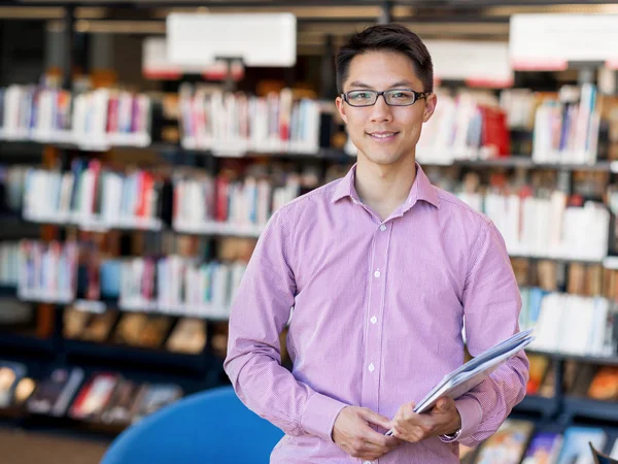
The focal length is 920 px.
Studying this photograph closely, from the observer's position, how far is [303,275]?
187 cm

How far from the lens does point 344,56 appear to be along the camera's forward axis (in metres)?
1.86

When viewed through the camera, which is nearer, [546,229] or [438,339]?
[438,339]

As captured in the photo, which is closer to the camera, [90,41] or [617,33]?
[617,33]

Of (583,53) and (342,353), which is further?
(583,53)

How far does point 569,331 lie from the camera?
471 centimetres

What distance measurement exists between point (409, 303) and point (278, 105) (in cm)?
342

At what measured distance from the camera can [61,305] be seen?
5621 mm

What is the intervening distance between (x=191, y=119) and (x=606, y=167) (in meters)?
2.29

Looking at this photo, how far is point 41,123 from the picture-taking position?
18.0ft

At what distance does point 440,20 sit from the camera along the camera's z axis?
20.4 ft

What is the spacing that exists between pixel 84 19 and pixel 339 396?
213 inches

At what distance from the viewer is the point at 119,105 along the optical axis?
17.7 feet

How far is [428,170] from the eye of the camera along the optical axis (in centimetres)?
607

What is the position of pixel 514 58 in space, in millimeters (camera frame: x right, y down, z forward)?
(1021, -862, 4551)

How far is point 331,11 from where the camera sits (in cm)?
645

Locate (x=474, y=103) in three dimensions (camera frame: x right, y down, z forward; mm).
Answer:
(869, -674, 4812)

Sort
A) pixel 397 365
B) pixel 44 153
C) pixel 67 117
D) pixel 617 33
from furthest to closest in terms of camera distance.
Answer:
pixel 44 153 > pixel 67 117 > pixel 617 33 > pixel 397 365

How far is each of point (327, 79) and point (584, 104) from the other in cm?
289

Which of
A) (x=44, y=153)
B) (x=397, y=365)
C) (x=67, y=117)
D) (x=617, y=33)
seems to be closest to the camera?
(x=397, y=365)

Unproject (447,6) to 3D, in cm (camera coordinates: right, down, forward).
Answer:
(75, -121, 493)

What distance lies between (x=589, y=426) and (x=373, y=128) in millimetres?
3498

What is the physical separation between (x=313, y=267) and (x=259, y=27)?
340 cm
